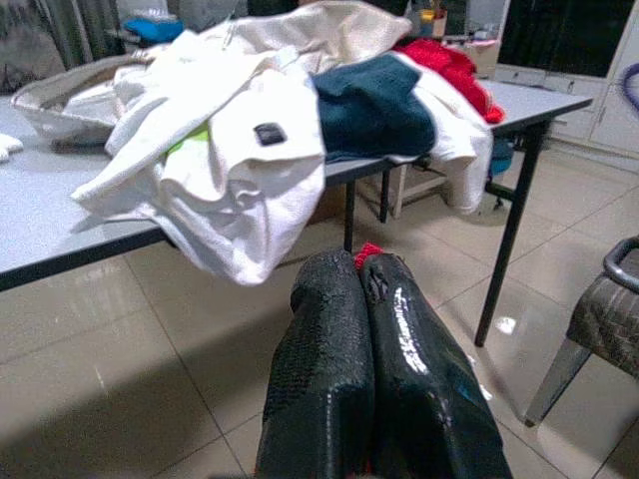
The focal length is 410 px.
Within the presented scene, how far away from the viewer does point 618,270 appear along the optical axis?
75.7 centimetres

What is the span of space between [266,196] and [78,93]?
334mm

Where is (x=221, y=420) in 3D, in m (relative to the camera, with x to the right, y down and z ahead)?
(-0.236, 0.422, 0.943)

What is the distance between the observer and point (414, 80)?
19.30 inches

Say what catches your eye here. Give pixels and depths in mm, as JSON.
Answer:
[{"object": "white jacket", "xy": [231, 170], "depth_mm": 365}]

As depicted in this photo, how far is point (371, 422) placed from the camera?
0.06 meters

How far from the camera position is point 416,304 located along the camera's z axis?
2.76 inches

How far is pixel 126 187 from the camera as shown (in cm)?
36.1

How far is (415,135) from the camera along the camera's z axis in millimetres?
492

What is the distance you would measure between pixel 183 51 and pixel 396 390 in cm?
62.7

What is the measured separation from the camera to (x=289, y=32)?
2.273ft

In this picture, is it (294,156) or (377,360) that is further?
(294,156)

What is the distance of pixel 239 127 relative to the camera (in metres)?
0.38

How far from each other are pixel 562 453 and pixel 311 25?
1026 mm

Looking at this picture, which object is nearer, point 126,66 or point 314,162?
point 314,162

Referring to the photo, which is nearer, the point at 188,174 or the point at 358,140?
the point at 188,174

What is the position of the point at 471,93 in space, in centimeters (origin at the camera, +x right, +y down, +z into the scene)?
(25.3, -24.8, 68.6)

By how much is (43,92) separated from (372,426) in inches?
25.06
